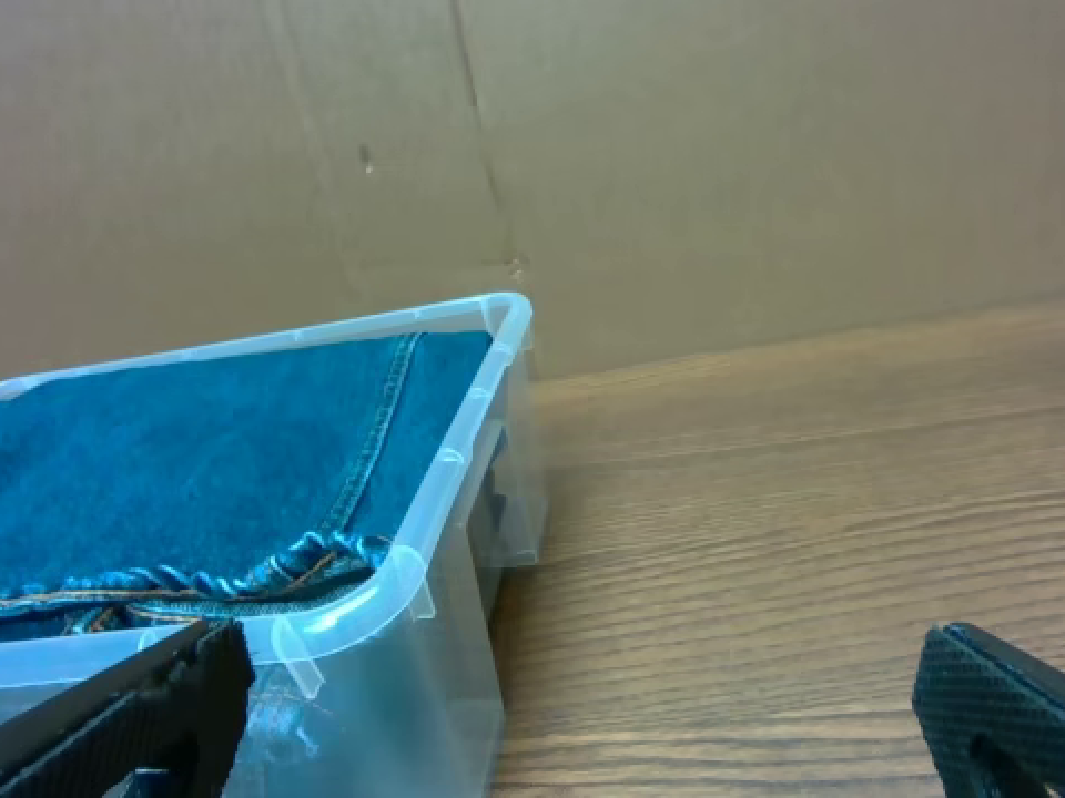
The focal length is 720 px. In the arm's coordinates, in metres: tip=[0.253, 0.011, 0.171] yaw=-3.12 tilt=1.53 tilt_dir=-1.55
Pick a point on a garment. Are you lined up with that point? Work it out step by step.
Garment: pixel (156, 495)
Spot straight below the gripper: below the picture
Gap right in the picture ≈ -0.201 m
Gap up in the picture ≈ 0.187 m
Picture right, in the arm's axes = (cos(yaw), sin(yaw)) = (cos(-3.12), sin(-3.12)) = (-1.000, -0.022)
Picture up, in the arm's axes = (-sin(yaw), cos(yaw)) = (0.022, -1.000)
Move = gap right × picture right + gap up × picture up = -0.201 × (-1.000, -0.022) + 0.187 × (0.022, -1.000) = (0.205, -0.183) m
Goal = tip + move = (0.253, 0.011) + (0.205, -0.183) = (0.458, -0.172) m
Distance to move = √(0.205² + (-0.183)²) = 0.275 m
Lined up (within 0.02 m)? 0.275 ≥ 0.02, so no
